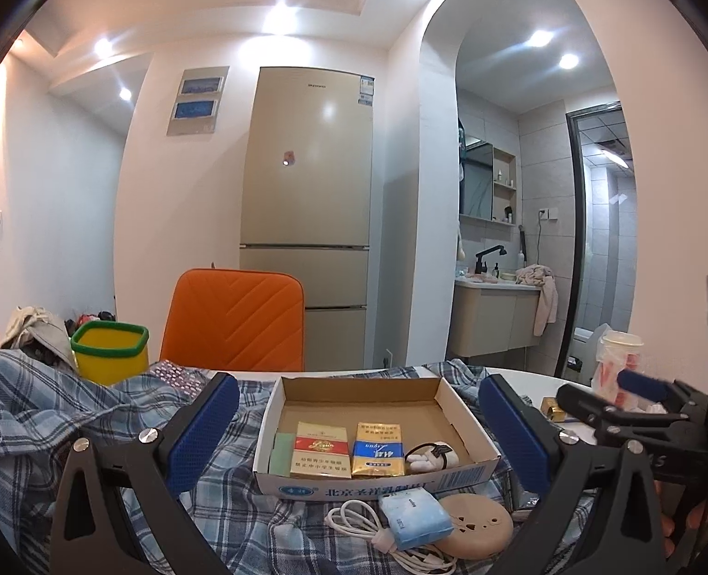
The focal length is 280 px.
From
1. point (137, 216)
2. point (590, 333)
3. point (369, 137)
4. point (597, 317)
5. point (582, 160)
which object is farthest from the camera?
point (597, 317)

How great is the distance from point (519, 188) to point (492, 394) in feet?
7.820

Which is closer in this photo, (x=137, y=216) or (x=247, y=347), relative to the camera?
(x=247, y=347)

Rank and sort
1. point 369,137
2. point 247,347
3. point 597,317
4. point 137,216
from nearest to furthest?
point 247,347
point 369,137
point 137,216
point 597,317

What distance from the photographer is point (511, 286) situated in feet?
4.792

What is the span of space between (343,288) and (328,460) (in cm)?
92.6

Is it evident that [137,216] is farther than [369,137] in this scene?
Yes

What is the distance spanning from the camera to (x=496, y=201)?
1.858 m

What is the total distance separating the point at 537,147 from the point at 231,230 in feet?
7.559

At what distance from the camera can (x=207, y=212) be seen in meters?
1.393

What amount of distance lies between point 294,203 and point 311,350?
23.28 inches

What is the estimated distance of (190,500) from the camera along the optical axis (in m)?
0.162

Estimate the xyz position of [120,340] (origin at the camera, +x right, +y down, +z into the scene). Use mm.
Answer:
(-395, 86, 351)

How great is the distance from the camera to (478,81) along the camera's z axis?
1558mm

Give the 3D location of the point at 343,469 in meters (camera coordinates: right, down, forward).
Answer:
(-0.010, 0.167, 0.222)

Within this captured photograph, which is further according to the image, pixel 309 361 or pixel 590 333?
pixel 590 333

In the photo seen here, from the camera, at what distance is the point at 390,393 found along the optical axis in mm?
387

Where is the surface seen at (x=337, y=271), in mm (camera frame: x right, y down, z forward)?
(-67, -64, 1126)

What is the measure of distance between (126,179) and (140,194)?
0.165 meters

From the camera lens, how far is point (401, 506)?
172 mm

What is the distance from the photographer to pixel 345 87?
1.017 m

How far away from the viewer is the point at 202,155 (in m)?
1.330

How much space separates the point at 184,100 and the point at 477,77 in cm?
200.8
